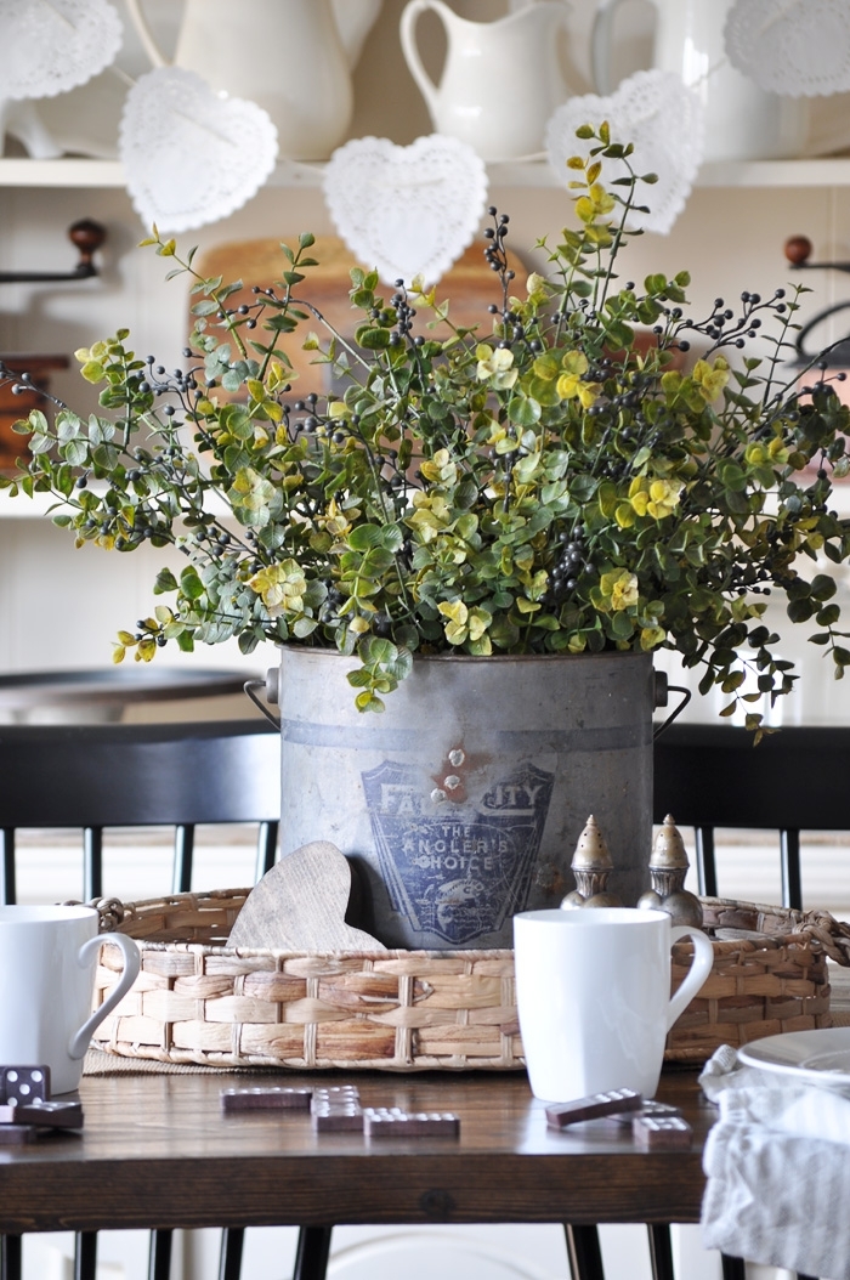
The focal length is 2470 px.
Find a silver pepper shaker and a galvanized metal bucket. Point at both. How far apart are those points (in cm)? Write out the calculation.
Silver pepper shaker: at (670, 878), depth ≈ 148.1 cm
Galvanized metal bucket: at (470, 783), depth ≈ 143.9 cm
Offset in the image plane ≈ 13.5 cm
Depth offset = 148.1 - 143.9 = 4.2 cm
Distance = √(offset in the image plane² + depth offset²) = √(13.5² + 4.2²) = 14.1 cm
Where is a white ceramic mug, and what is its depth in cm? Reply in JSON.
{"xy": [598, 996], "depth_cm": 128.8}
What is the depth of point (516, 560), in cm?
141.7
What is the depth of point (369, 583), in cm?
142.3
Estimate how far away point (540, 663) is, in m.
1.444
